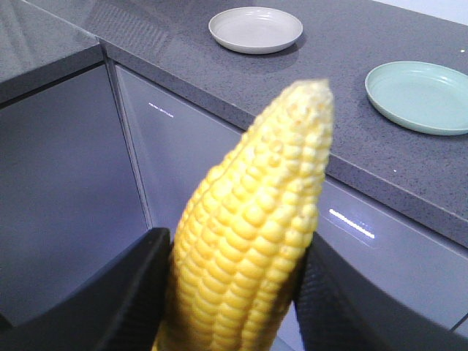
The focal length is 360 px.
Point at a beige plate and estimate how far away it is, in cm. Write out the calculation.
Location: (255, 30)
Edge pixels: (209, 30), (303, 30)
Apparent size = 303 - 209 = 94 px
Real size ≈ 20.5 cm
Distance from the camera = focal length * real size / apparent size = 360 * 20.5 / 94 = 78.5 cm
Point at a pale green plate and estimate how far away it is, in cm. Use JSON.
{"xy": [420, 96], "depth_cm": 63.8}
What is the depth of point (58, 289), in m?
1.115
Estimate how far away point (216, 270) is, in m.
0.094
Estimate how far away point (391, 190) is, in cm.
51.1
